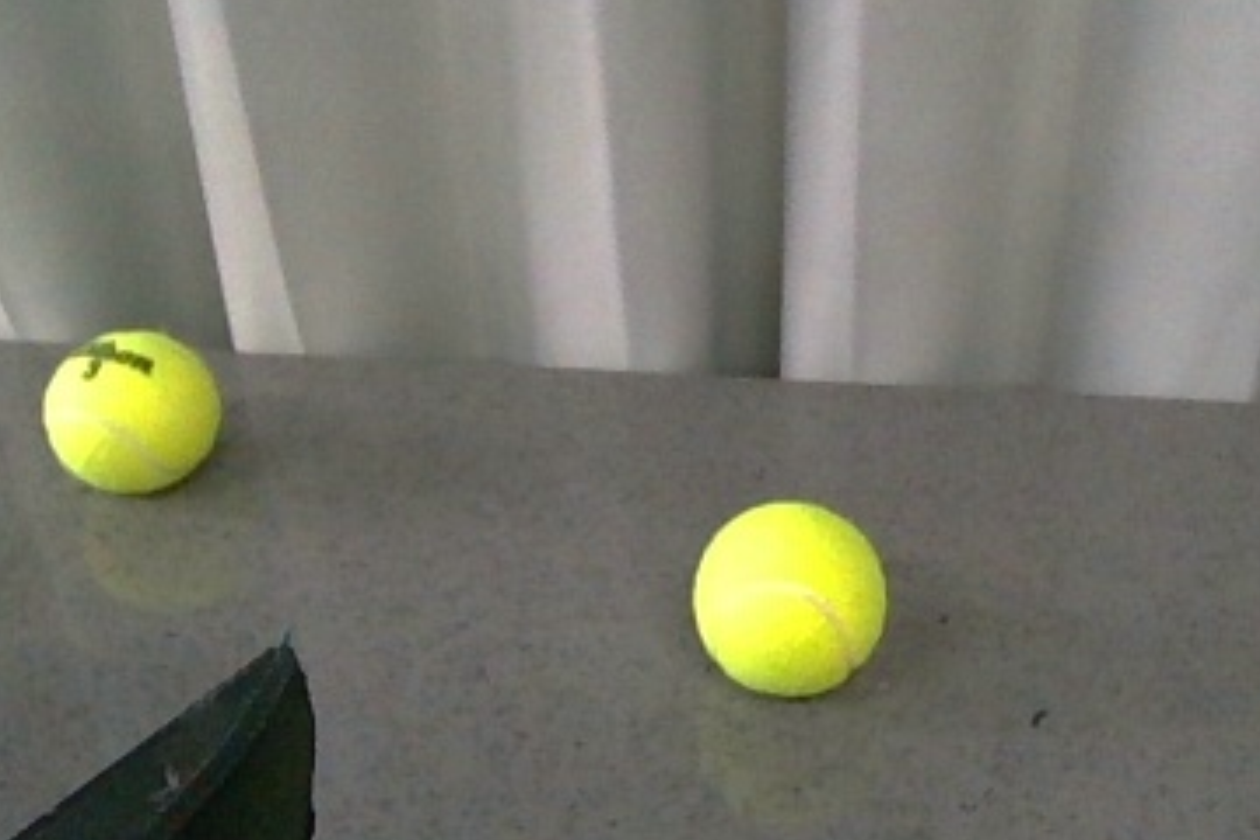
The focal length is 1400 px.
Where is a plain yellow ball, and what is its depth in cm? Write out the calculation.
Pixel: (131, 411)
Edge pixels: (131, 330), (131, 491)
Apparent size = 491 - 330 = 161 px
Real size ≈ 6.7 cm
Distance from the camera = focal length * real size / apparent size = 1400 * 6.7 / 161 = 58.3 cm
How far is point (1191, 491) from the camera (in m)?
0.610
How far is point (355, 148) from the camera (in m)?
0.666
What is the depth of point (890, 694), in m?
0.498
